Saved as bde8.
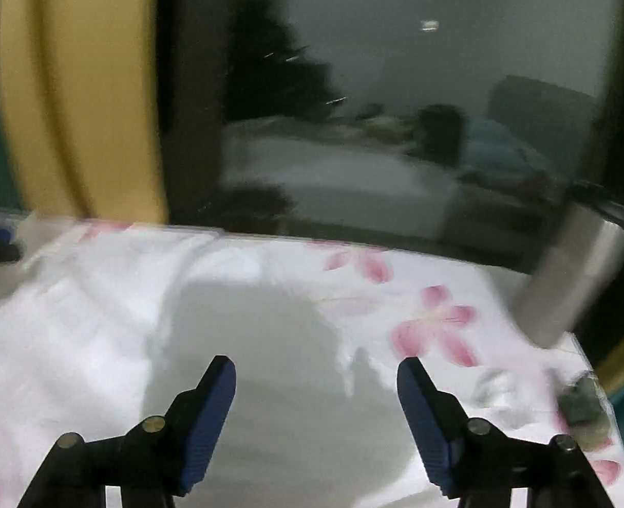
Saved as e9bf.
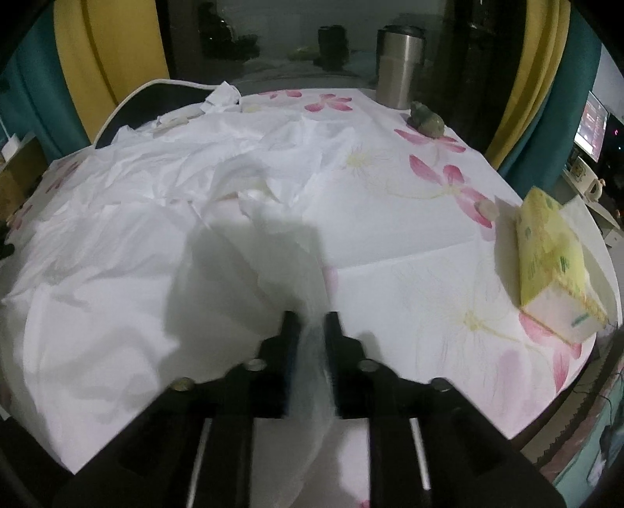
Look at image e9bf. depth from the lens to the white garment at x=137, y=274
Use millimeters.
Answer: 129 millimeters
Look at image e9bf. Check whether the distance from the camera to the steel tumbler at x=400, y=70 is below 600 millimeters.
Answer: yes
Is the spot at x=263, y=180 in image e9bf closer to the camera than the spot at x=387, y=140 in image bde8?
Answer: yes
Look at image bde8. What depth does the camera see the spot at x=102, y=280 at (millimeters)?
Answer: 227 millimeters
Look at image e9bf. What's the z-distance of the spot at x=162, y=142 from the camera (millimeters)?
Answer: 241 millimeters
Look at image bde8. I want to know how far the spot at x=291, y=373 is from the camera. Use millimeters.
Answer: 205 millimeters
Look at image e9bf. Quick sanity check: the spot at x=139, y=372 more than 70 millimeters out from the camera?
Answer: yes
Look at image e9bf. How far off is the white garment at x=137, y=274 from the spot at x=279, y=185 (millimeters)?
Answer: 121 millimeters
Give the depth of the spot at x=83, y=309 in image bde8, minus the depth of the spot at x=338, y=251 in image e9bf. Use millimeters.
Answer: 67 millimeters
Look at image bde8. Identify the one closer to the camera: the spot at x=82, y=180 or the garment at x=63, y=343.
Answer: the garment at x=63, y=343
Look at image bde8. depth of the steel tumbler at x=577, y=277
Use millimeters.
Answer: 209 millimeters
